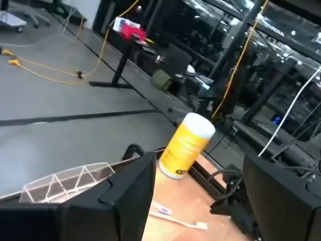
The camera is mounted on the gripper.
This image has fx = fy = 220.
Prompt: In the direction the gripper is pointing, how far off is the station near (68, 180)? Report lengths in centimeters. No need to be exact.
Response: 30 centimeters.

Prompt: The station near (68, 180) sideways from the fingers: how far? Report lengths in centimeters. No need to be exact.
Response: Left 25 centimeters.

